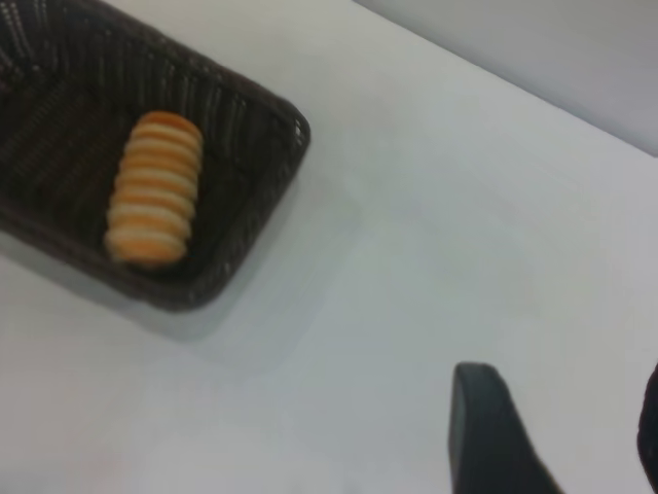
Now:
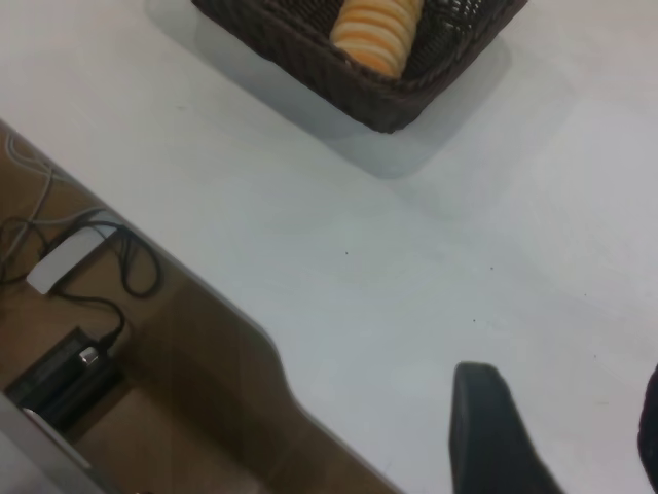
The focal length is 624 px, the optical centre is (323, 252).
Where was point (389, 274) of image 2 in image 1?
[202, 452]
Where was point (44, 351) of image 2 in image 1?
out of view
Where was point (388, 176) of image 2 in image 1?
[191, 343]
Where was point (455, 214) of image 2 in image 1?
[260, 372]
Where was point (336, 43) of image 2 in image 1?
[113, 232]
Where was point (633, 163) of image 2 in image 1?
[414, 284]
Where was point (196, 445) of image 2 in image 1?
out of view
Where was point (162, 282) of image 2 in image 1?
out of view
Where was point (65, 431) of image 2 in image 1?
out of view
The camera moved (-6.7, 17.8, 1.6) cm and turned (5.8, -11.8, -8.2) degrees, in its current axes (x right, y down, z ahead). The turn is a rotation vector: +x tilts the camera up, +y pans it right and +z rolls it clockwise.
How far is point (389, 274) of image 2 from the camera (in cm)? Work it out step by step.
In image 1: (202, 452)
Lens distortion: small
Corrected for the turn = (202, 452) rotated by (-5.8, 11.8, 8.2) degrees = (298, 508)
Disparity in y = 508 - 274 = 234 px
Pixels from centre = 508 - 252 = 256 px
Depth = (focal length × move down - pixels from centre × move ahead) / disparity = (624 × 17.8 - 256 × 1.6) / 234 = (11107.2 - 409.6) / 234 = 10697.6 / 234 = 45.7 cm
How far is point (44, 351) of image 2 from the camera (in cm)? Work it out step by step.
In image 1: out of view, so can't triangulate
Estimated depth ≈ 125.0 cm
